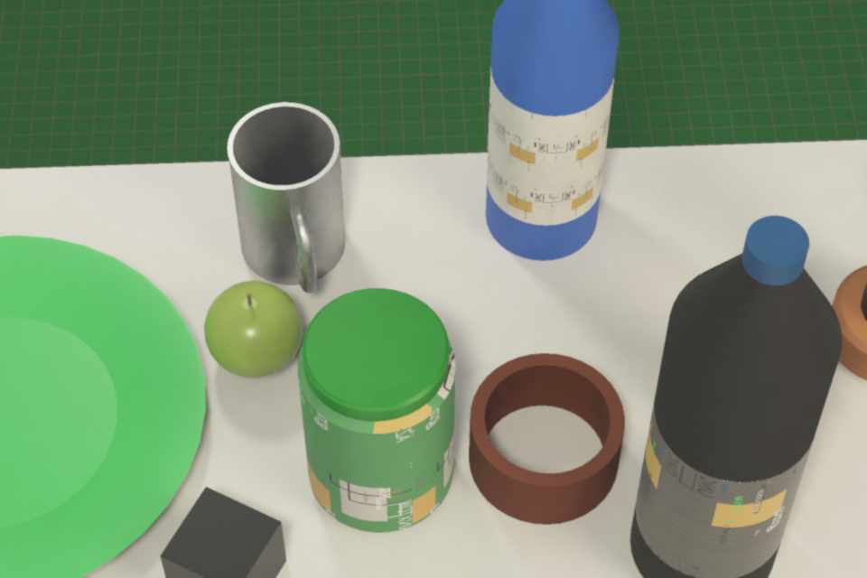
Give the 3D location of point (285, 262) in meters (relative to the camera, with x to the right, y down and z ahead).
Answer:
(-0.096, -0.017, 1.264)

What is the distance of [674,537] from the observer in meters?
1.096

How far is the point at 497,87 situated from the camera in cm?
118.5

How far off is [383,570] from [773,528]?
23.7 cm

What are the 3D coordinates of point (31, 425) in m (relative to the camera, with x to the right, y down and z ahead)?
(-0.253, 0.086, 1.219)

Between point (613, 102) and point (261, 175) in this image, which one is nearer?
point (261, 175)

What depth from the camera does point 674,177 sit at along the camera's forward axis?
52.64 inches

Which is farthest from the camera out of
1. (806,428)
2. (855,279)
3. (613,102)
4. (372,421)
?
(613,102)

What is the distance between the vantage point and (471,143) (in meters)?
2.148

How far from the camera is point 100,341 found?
1.252 meters

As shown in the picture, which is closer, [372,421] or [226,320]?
[372,421]

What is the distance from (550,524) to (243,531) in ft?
0.627

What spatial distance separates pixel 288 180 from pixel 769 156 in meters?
0.335

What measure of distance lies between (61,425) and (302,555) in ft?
0.585

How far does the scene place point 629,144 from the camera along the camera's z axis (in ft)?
7.042

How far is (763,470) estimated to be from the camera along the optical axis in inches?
40.02

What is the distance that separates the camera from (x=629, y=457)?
1.211 m

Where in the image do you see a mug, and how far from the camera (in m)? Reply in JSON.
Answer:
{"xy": [288, 212], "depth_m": 1.220}
